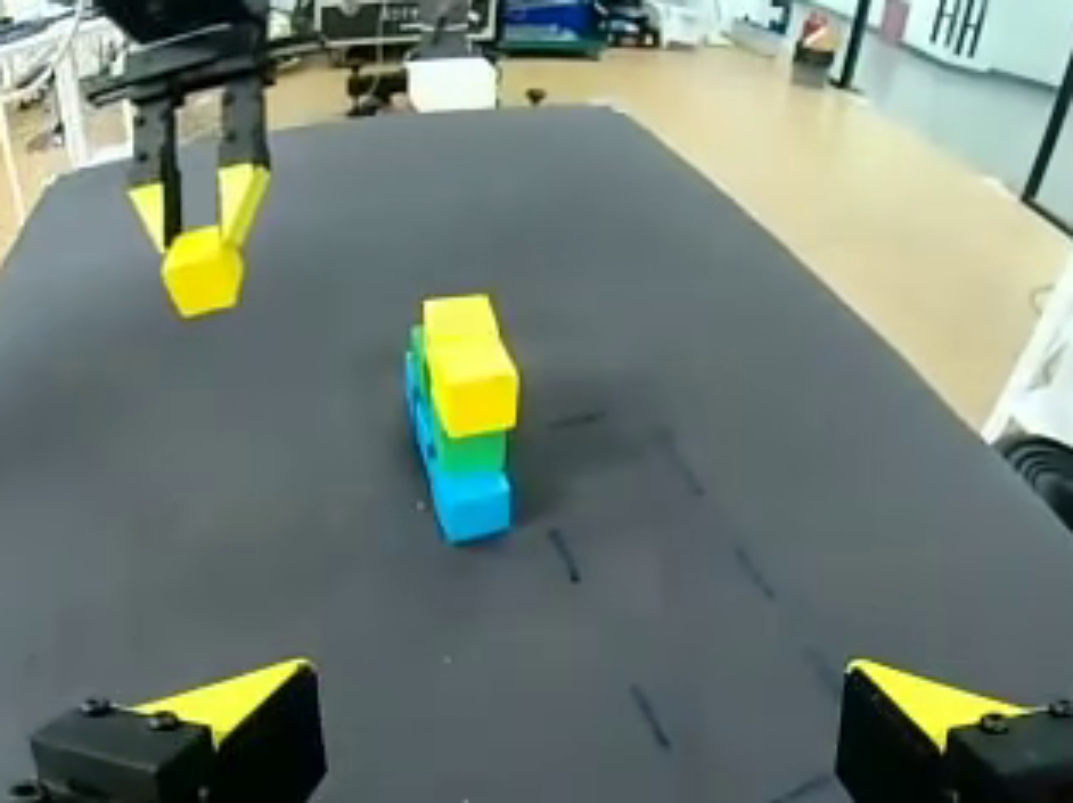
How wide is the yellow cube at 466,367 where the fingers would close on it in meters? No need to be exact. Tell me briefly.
Around 0.04m across.
